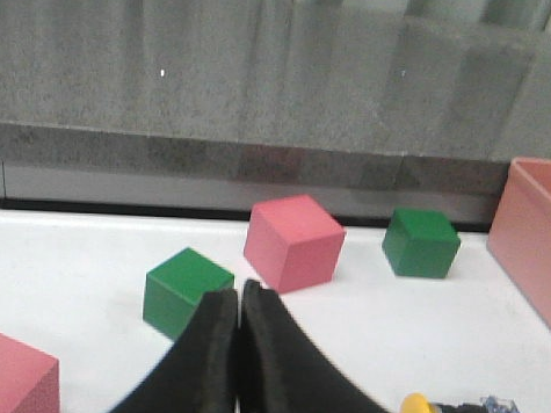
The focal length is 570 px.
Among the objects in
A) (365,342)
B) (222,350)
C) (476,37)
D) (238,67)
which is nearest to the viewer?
(222,350)

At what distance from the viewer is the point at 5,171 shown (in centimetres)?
50.4

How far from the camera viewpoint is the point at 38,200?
529mm

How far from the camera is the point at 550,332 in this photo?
0.521 metres

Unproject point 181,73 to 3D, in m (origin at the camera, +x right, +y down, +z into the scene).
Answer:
(-0.104, -0.147, 0.624)

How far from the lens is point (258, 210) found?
0.491 m

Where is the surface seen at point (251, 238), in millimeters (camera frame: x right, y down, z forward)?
(-22, 29, 511)

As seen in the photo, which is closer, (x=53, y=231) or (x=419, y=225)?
(x=53, y=231)

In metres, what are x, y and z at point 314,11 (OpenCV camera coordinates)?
(0.067, -0.334, 0.983)

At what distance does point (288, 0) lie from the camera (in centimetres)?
101.5

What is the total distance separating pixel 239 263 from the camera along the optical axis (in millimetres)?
518

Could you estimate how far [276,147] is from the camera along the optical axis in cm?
52.3

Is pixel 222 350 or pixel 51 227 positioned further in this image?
pixel 51 227

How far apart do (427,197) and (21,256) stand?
39.0 centimetres

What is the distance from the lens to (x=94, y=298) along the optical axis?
44.9cm

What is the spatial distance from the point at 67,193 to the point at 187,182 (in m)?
0.113

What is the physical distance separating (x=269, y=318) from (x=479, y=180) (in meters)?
0.533

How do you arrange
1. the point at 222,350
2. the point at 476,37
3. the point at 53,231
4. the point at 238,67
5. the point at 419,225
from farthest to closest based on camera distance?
the point at 476,37
the point at 238,67
the point at 419,225
the point at 53,231
the point at 222,350

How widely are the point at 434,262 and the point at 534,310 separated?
9.8 cm

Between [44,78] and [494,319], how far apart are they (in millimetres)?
476

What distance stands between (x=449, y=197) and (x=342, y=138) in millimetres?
132

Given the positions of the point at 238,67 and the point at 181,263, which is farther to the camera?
the point at 238,67

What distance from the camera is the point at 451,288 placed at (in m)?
0.549
